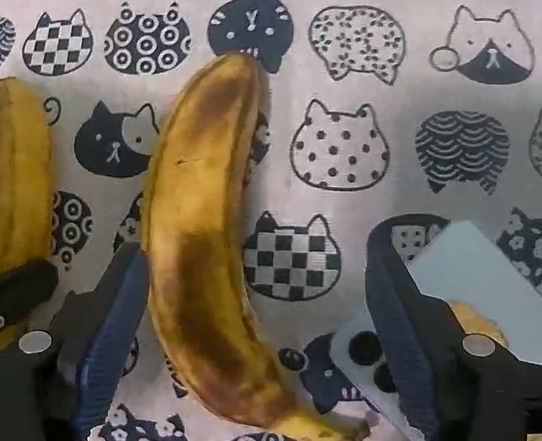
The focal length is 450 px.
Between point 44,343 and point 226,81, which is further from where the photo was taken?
point 226,81

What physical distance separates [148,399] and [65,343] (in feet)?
0.337

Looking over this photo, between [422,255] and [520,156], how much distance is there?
60mm

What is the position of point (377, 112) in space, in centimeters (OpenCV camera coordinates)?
(4.3, -4.3, 17.5)

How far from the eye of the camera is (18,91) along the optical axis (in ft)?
0.560

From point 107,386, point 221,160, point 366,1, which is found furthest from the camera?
point 366,1

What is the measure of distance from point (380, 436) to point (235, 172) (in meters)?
0.116

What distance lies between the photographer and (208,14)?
0.590 feet

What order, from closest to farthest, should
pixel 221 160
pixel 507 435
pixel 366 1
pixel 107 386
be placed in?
pixel 507 435 → pixel 107 386 → pixel 221 160 → pixel 366 1

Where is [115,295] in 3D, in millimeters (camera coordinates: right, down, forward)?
(-34, 18, 96)

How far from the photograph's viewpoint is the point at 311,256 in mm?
172

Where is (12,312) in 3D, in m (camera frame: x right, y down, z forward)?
(-0.090, 0.036, 0.141)

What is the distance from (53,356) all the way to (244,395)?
0.266 feet

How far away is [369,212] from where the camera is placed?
17.3 cm

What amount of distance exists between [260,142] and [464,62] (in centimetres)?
9.4

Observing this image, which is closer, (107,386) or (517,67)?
(107,386)

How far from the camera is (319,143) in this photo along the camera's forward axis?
6.91 inches

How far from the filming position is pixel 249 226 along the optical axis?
0.175 m

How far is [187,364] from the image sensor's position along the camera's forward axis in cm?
14.5

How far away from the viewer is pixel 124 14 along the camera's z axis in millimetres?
183

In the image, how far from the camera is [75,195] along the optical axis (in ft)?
0.604

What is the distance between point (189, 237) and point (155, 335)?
53 millimetres

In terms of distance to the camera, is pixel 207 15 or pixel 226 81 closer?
pixel 226 81
